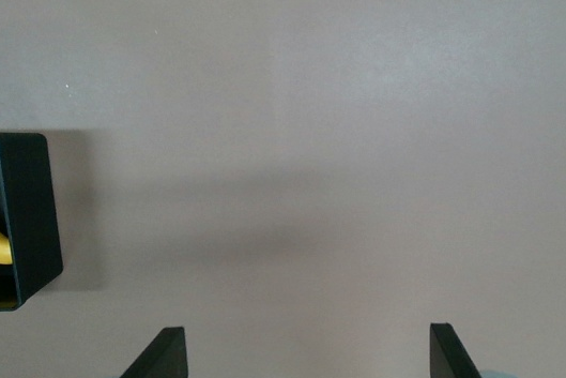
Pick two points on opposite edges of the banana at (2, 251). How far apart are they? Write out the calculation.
Real size ≈ 4.3 cm
Edges: (2, 233), (2, 263)
Apparent size = 263 - 233 = 30 px
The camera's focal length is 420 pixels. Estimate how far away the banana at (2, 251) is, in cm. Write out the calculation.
Depth = focal length × real size / apparent size = 420 × 4.3 / 30 = 60.2 cm
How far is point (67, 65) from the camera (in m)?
0.595
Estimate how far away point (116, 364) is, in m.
0.679
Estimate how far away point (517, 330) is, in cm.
65.5
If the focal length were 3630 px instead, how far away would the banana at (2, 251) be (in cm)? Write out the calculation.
Depth = focal length × real size / apparent size = 3630 × 4.3 / 30 = 520.3 cm
